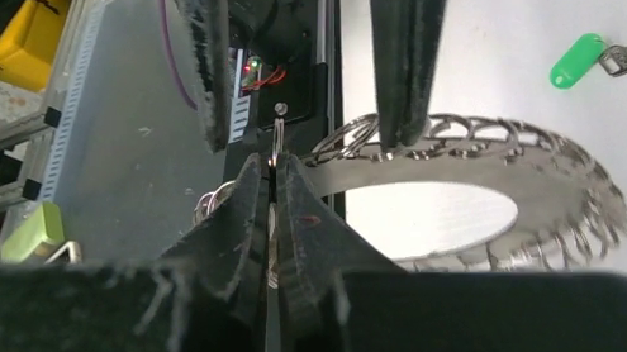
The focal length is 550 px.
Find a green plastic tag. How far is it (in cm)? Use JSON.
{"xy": [579, 60], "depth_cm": 41.1}
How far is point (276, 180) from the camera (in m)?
0.12
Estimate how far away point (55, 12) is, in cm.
247.6
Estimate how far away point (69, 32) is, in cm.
102.4
